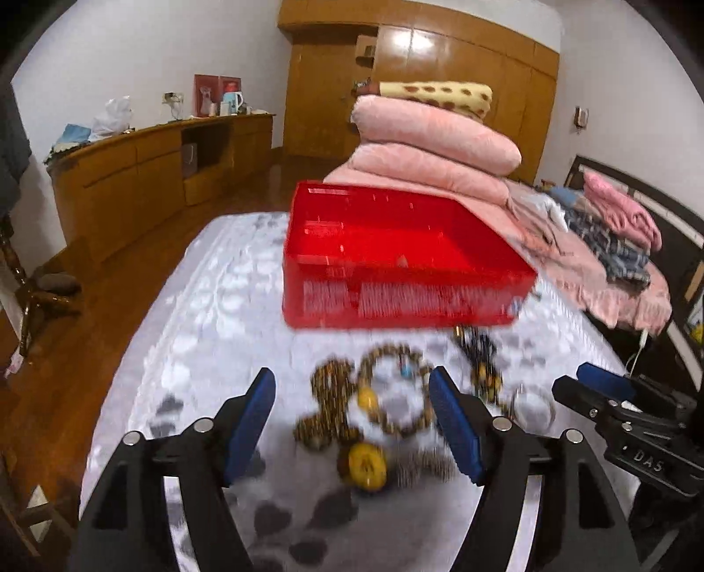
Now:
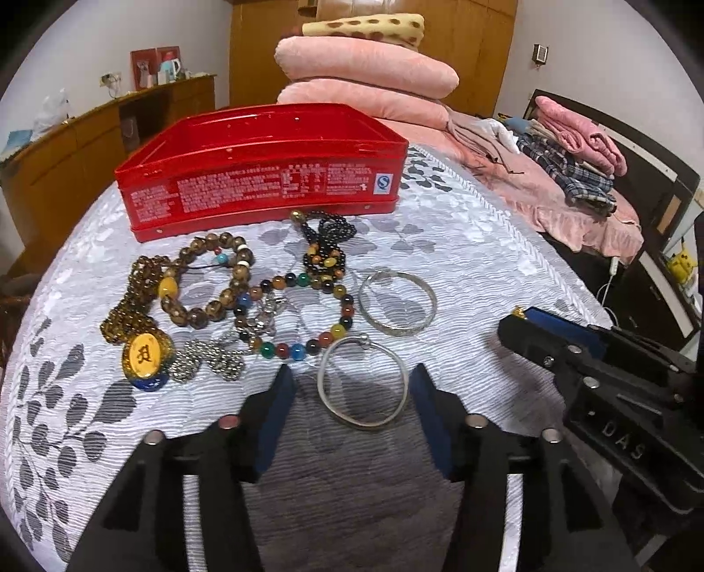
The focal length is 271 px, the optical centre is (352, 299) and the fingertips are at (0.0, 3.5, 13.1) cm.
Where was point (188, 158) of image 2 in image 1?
[373, 269]
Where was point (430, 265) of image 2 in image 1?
[545, 379]
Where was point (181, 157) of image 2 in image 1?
[367, 265]
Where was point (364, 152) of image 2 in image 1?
[509, 280]
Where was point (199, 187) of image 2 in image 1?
[381, 295]
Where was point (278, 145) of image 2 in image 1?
[452, 272]
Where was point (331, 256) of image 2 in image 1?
[495, 377]
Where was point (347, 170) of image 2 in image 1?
[495, 294]
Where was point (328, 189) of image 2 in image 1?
[478, 309]
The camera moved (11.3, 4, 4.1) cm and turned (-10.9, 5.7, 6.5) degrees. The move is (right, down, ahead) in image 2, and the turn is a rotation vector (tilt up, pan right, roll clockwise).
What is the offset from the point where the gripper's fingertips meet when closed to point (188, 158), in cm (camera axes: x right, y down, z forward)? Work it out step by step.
Same point in image 1: (373, 269)
Lens distortion: too large to triangulate
Estimated depth ≈ 14.6 cm
Right of the camera ≈ -11.6 cm
Down from the camera ≈ -10.0 cm
From the fingertips = (right, down, depth) - fingertips = (-11.6, -10.0, 14.6) - (0.0, 3.5, 13.1) = (-11.6, -13.5, 1.5) cm
If I closed now, would that point be between the fingertips? no
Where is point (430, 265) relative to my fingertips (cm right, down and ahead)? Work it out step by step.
Same point in image 1: (545, 379)
Lens distortion: too large to triangulate
Estimated depth ≈ 19.3 cm
Right of the camera ≈ 5.8 cm
Down from the camera ≈ -2.5 cm
From the fingertips = (right, down, depth) - fingertips = (5.8, -2.5, 19.3) - (0.0, 3.5, 13.1) = (5.8, -6.0, 6.2) cm
If I closed now, would that point be between the fingertips? no
